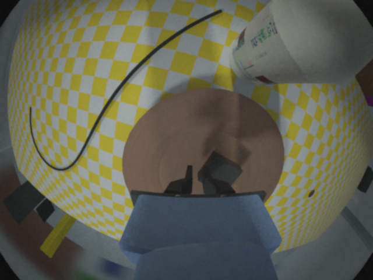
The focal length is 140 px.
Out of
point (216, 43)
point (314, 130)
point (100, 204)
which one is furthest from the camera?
point (100, 204)

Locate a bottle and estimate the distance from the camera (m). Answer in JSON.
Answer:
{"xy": [291, 56], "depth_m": 0.045}

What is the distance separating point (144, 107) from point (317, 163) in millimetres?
309

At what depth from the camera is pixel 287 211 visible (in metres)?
0.209

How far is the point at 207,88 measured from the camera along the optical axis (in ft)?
0.408

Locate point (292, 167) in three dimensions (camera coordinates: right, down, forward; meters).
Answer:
(0.173, 0.044, 0.171)

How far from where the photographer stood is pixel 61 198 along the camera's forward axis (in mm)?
217

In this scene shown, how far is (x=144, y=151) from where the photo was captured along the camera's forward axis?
152 mm

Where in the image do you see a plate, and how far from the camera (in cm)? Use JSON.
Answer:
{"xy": [200, 134], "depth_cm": 15.3}

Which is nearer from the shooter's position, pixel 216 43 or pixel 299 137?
pixel 216 43

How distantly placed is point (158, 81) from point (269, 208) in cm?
28.1

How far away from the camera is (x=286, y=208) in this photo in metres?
0.205

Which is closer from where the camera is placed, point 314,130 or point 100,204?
point 314,130

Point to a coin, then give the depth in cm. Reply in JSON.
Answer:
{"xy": [311, 193], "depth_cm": 19.2}

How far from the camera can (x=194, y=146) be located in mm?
158

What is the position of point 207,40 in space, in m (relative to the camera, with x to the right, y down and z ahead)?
(0.023, -0.111, 0.121)

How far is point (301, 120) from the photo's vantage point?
0.480ft

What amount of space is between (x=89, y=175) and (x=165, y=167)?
14.3cm

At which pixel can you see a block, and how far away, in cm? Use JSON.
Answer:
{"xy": [221, 168], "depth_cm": 14.6}

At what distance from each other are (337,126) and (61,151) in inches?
20.76

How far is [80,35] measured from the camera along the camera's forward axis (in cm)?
11.1
